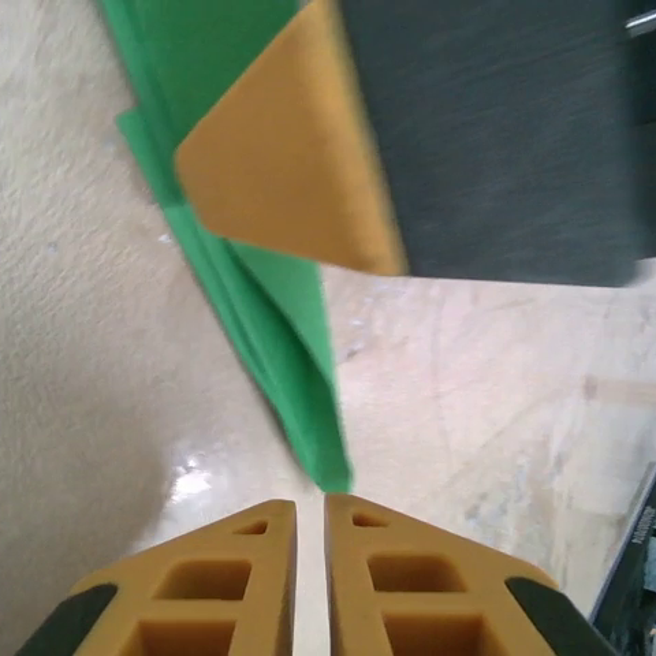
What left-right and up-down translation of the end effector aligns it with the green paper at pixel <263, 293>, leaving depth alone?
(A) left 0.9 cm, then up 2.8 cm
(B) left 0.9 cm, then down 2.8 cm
A
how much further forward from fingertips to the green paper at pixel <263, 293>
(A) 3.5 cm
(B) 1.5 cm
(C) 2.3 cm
A
